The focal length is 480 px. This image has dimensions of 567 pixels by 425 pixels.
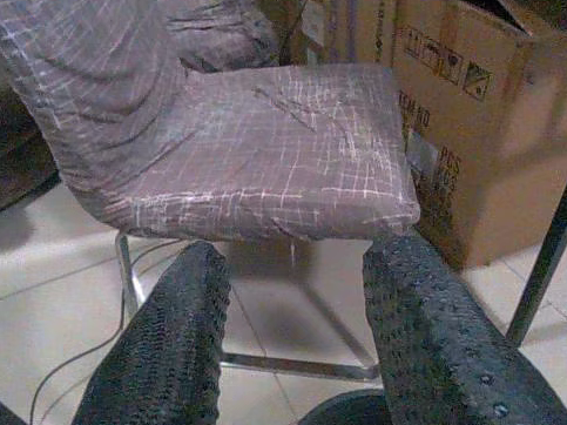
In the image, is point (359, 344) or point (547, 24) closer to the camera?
point (547, 24)

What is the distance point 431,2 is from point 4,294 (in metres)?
1.065

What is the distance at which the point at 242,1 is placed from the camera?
3.683 feet

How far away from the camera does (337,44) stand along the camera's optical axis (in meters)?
1.216

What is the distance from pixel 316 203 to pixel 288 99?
261mm

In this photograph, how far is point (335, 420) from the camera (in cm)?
61.2

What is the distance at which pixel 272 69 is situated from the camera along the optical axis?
874 millimetres

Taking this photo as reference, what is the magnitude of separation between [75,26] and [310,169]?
361 mm

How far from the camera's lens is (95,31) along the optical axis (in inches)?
25.76

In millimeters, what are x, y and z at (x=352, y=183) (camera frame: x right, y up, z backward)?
(87, 36, -625)

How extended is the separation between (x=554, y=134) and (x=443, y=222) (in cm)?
26.6

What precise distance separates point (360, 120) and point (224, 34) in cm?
42.3

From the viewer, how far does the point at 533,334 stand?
3.068 feet

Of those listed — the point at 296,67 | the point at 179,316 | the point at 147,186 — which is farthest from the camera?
the point at 296,67

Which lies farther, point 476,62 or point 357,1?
point 357,1

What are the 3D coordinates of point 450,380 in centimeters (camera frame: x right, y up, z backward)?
(2.2, -2.2, -6.4)

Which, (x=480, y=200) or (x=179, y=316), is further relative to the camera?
(x=480, y=200)

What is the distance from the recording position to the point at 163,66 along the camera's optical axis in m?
0.823

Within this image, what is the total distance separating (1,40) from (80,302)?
0.661 m

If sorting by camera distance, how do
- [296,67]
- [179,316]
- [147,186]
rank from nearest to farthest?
[179,316] < [147,186] < [296,67]

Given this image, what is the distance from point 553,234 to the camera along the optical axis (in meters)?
0.727

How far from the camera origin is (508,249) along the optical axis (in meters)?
1.050

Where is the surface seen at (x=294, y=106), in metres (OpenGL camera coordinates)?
(0.016, 0.171, -0.784)
